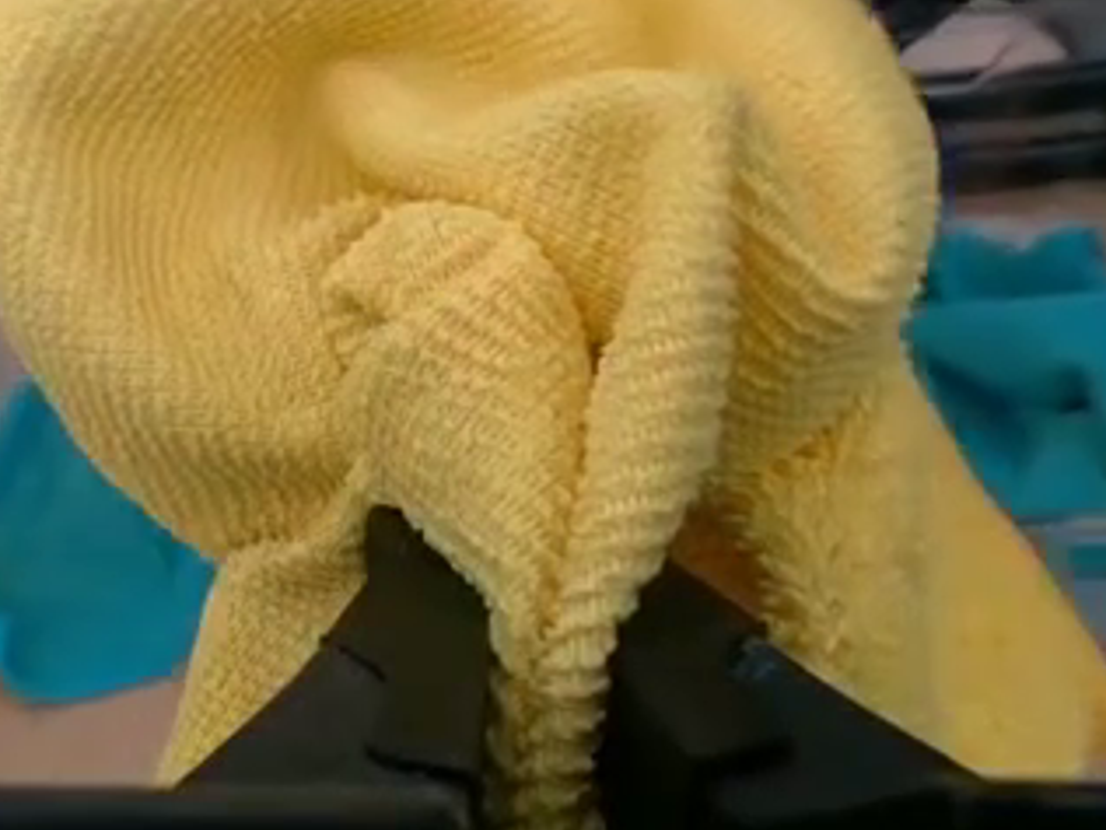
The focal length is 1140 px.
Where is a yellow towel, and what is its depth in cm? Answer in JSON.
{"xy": [554, 649], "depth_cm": 7.8}
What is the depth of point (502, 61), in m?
0.111
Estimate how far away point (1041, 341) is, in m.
0.381
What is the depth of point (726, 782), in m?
0.058
